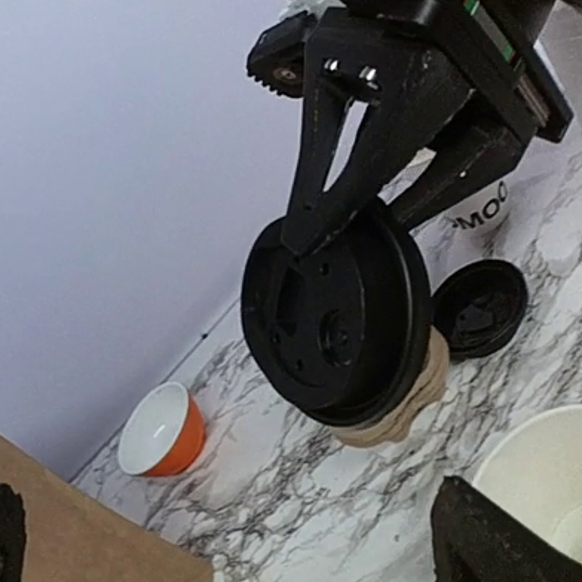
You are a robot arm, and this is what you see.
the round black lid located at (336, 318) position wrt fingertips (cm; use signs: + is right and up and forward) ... (4, 0, 7)
